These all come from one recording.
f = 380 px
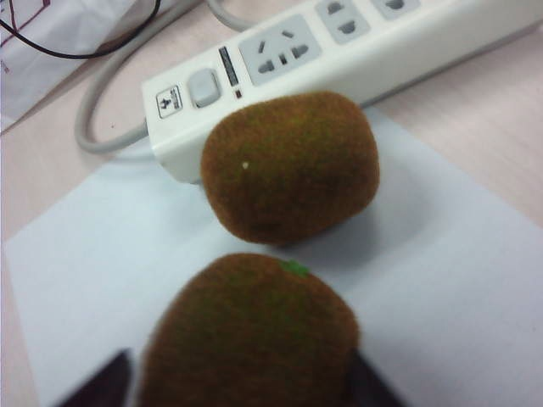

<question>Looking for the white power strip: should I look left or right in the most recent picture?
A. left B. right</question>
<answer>B</answer>
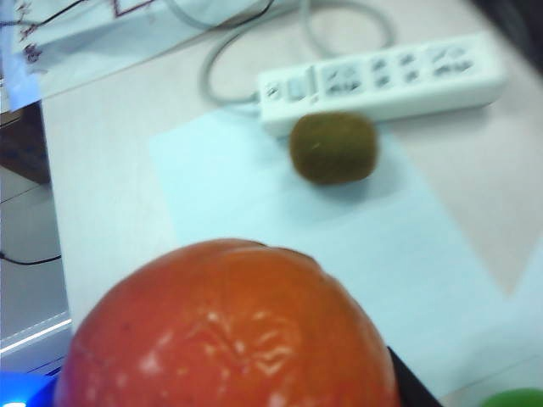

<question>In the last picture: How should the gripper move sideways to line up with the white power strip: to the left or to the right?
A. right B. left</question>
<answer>A</answer>
